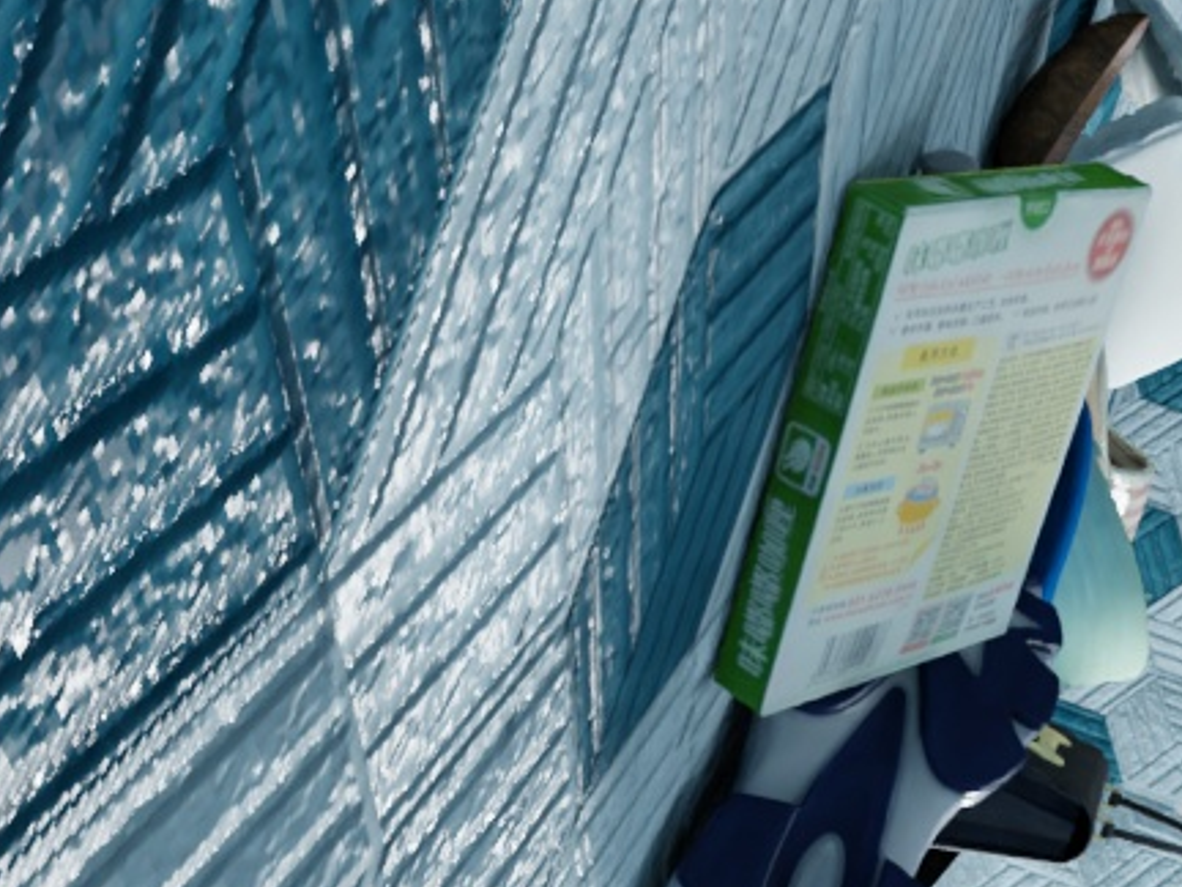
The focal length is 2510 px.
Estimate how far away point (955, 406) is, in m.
0.78
